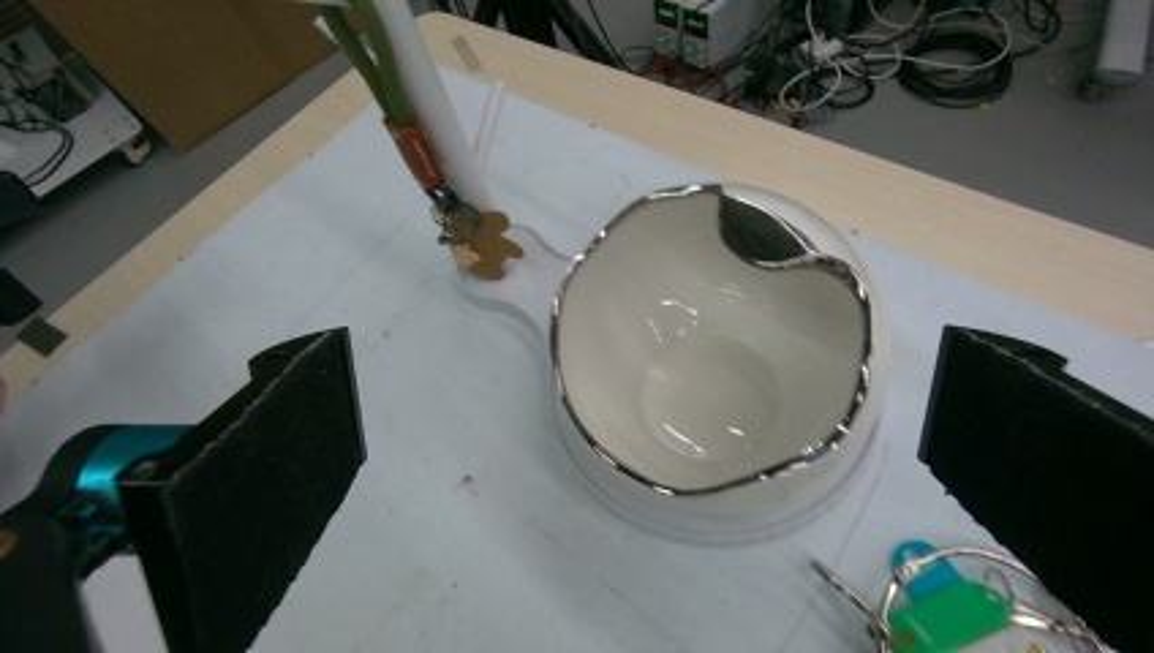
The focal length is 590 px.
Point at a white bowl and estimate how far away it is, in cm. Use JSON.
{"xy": [719, 333], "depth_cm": 30.4}
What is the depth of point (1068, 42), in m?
1.25
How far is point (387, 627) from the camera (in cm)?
28.1
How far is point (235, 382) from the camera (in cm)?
37.3
